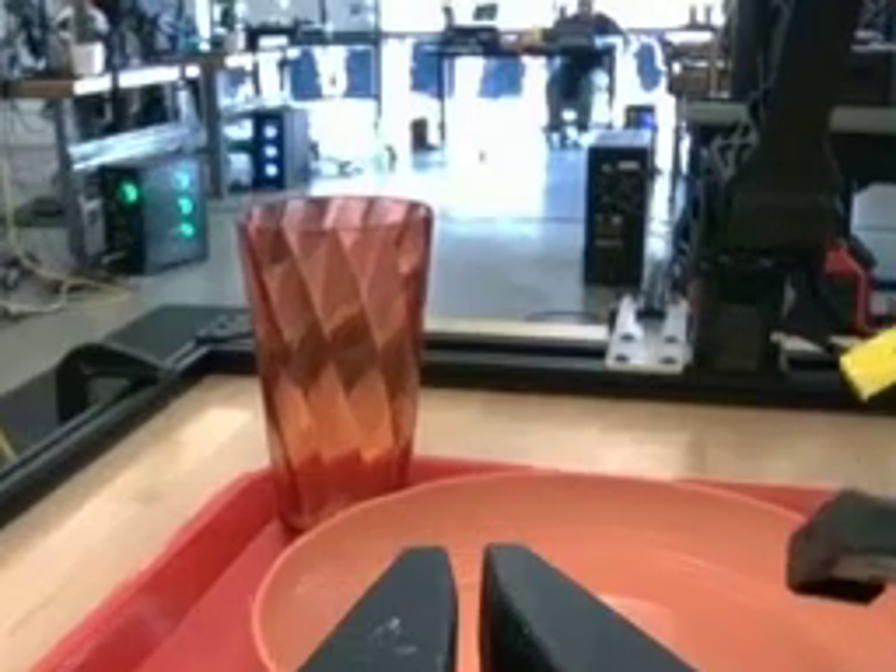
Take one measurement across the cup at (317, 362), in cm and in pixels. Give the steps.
Actual span ≈ 7.2 cm
Edge pixels: (258, 369), (418, 351)
Span in the image = √((418 − 258)² + (369 − 351)²) = 161 px
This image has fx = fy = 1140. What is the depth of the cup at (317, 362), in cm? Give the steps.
Depth = focal length × actual span ÷ span in the image = 1140 × 7.2 ÷ 161 = 51.0 cm
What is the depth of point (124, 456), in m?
0.652
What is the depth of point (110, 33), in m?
4.495
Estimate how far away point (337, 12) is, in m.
4.859
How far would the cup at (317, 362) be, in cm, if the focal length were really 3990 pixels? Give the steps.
Depth = focal length × actual span ÷ span in the image = 3990 × 7.2 ÷ 161 = 178.4 cm
